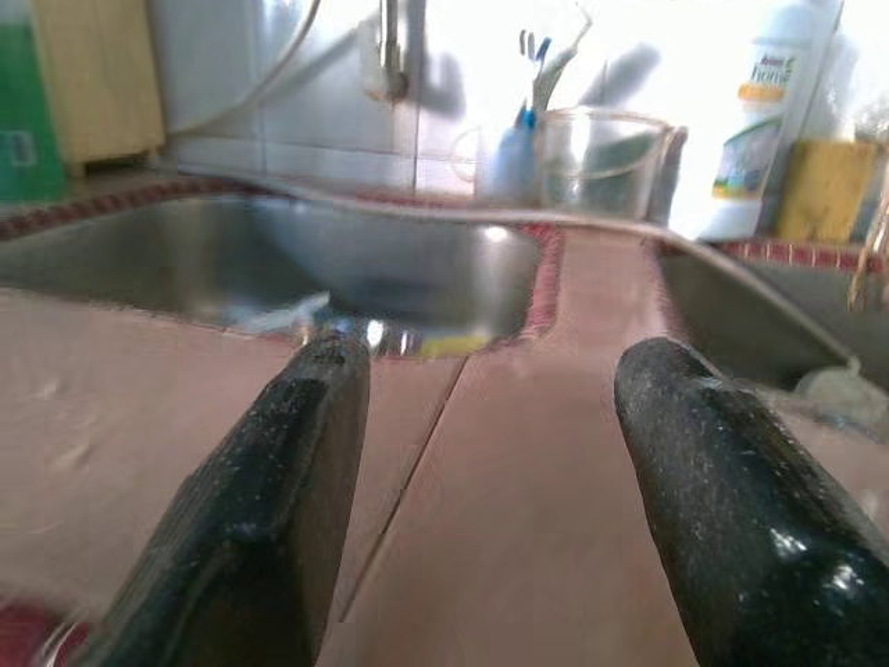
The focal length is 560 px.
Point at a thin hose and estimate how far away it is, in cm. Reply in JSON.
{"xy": [556, 220], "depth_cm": 50.6}
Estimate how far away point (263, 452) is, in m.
0.06
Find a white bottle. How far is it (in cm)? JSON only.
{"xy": [763, 110], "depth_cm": 45.0}
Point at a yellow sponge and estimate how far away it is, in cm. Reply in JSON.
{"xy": [824, 188], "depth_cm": 50.5}
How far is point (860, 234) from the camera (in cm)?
52.3
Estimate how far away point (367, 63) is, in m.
0.59
